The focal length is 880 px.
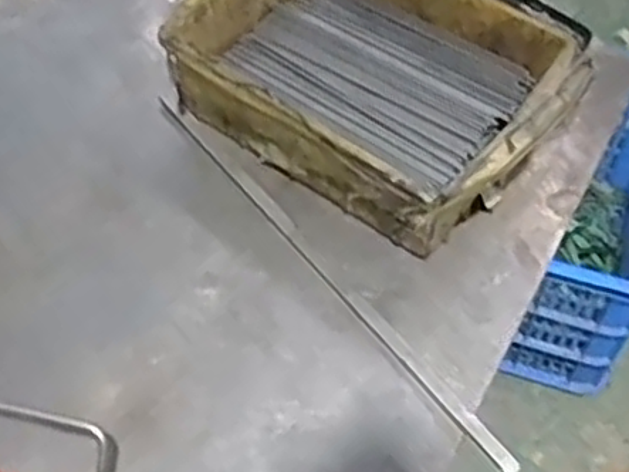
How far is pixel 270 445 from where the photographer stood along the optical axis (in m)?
0.519

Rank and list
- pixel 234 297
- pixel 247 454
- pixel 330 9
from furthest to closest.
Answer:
pixel 330 9, pixel 234 297, pixel 247 454

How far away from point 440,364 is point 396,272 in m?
0.068

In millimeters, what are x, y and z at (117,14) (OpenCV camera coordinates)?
(-161, -180, 710)

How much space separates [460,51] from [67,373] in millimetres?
353

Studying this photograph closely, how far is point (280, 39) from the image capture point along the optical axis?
2.181 feet

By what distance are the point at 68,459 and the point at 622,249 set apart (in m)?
1.127

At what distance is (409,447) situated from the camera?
1.717 feet

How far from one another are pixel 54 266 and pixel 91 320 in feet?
0.158

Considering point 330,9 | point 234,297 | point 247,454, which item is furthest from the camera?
point 330,9

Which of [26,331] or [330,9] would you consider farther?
[330,9]

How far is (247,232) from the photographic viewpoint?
0.589 m

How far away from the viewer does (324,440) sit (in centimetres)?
52.0

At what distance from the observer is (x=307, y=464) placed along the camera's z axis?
51.3 cm

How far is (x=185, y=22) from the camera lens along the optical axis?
23.80 inches

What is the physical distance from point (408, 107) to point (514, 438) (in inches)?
30.55

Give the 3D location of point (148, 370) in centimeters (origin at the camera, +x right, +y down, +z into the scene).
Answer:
(-10.3, 8.2, 54.3)

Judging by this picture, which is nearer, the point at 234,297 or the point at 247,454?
the point at 247,454

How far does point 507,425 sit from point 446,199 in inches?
32.94

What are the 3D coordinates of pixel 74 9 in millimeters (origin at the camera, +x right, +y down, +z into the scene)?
(-196, -185, 711)

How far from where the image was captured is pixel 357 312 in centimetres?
56.1

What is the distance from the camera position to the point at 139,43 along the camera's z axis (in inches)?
27.21

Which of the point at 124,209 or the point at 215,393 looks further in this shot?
the point at 124,209
